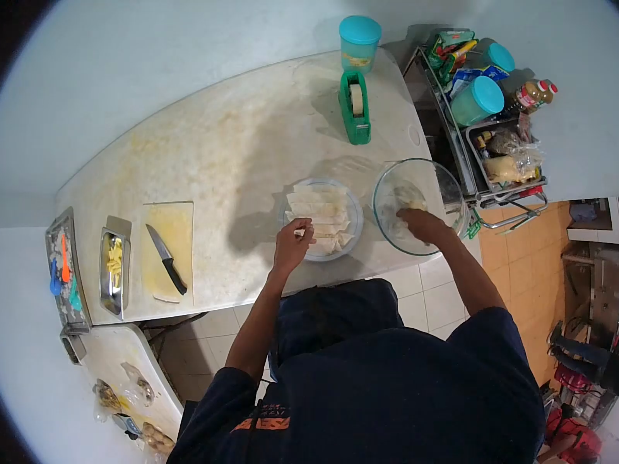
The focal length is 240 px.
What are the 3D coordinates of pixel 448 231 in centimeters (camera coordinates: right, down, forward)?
(30.9, -0.3, 46.8)

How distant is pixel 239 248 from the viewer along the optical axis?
0.69 meters

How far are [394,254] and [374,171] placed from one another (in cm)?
24.4

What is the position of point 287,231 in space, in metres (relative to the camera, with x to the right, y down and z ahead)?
(-0.049, 0.000, 0.523)

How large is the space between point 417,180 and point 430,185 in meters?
0.04

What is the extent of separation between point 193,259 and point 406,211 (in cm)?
65.3

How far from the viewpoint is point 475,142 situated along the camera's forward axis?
0.59 meters

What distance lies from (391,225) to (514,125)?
629mm

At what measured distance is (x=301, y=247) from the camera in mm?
518

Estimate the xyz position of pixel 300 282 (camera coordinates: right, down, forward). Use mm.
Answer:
(-25, 140, 654)

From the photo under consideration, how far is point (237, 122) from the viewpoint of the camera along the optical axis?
690 millimetres

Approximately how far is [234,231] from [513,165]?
93.6cm

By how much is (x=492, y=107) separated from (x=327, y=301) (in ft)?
2.19

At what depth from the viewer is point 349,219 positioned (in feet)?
2.11

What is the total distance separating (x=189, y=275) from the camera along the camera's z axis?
69.7cm

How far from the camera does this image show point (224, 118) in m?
0.69

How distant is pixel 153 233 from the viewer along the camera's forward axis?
2.332ft

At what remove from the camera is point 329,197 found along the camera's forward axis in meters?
0.62
